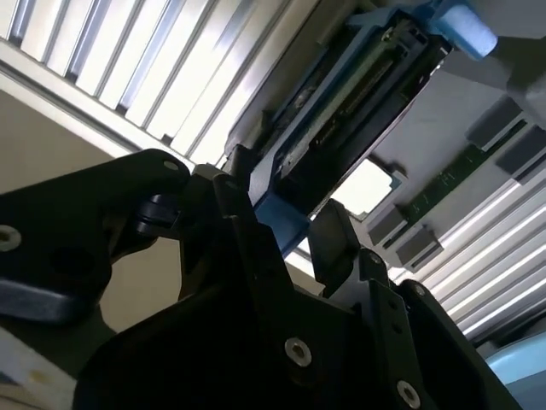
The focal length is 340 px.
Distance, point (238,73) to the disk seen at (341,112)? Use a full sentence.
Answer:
The actual distance between point (238,73) and the disk seen at (341,112) is close to 6.4 in.
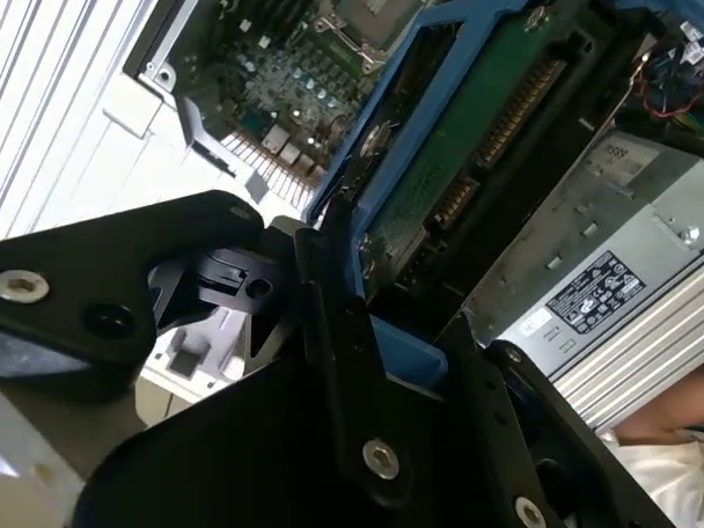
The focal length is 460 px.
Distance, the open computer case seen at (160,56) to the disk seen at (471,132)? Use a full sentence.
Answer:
The actual distance between the open computer case seen at (160,56) and the disk seen at (471,132) is close to 10.3 in.
